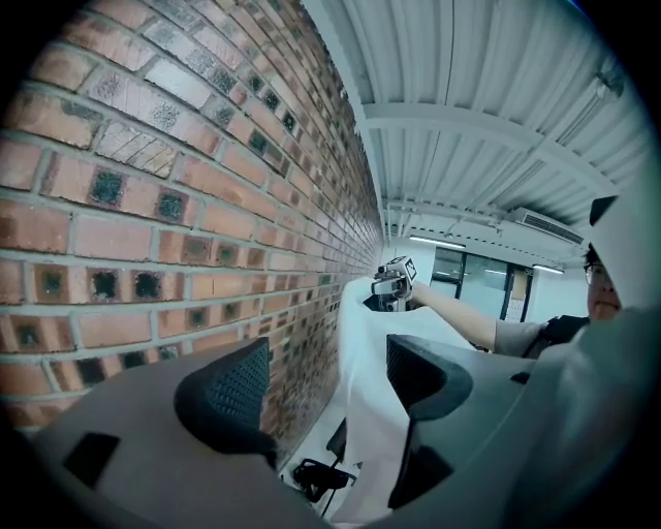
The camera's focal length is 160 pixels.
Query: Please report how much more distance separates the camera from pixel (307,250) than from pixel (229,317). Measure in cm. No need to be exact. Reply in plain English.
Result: By about 25 centimetres.
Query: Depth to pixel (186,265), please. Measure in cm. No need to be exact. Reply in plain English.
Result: Pixel (186,265) sits about 20 centimetres away.
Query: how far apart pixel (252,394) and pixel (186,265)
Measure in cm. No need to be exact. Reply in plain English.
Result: Straight line: 24 centimetres.
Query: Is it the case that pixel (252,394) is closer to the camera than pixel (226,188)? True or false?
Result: true
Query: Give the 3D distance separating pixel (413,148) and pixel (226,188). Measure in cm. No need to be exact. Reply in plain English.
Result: Approximately 177 centimetres.
